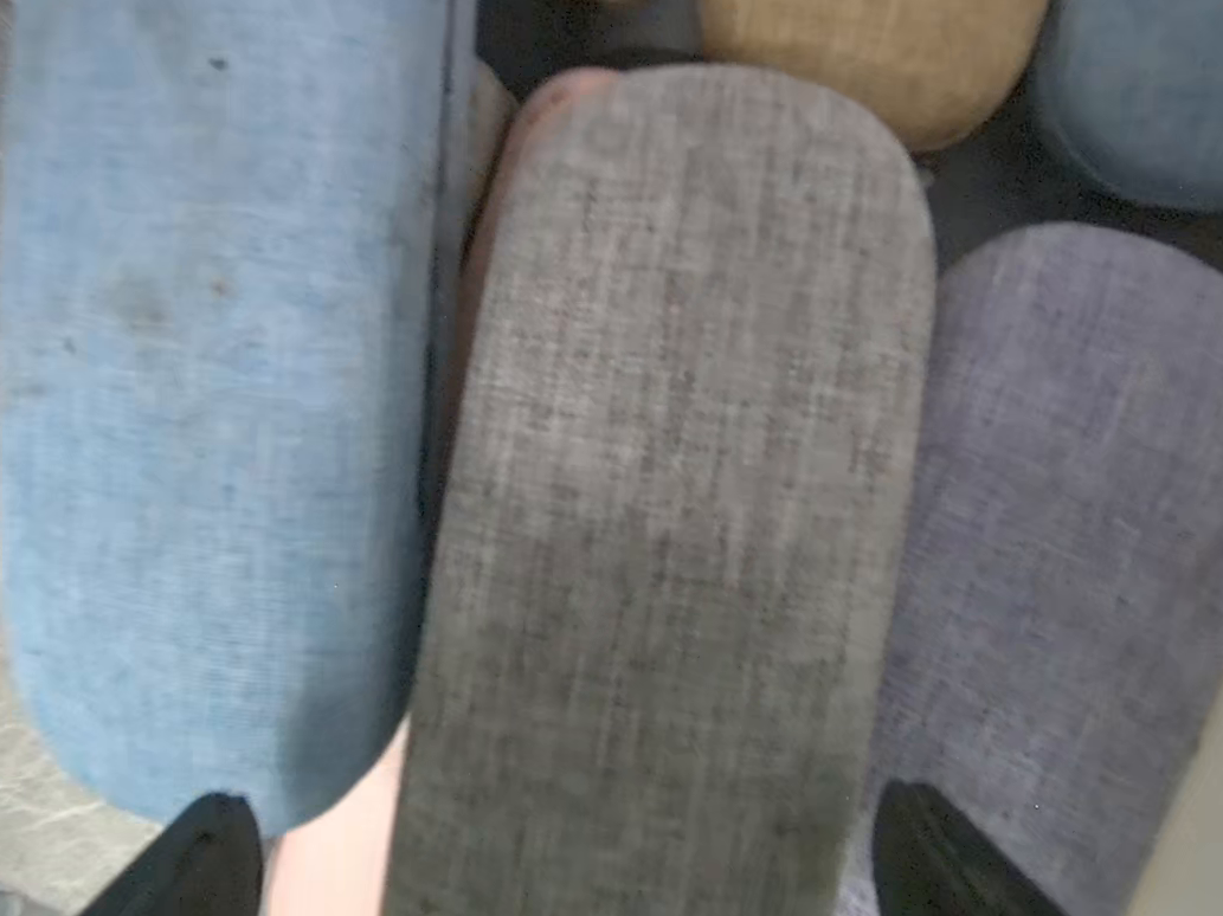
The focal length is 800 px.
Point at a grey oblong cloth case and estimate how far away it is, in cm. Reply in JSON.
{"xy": [673, 523], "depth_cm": 9.6}
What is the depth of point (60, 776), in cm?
14.2
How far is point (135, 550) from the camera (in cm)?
10.6
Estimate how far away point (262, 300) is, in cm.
10.1
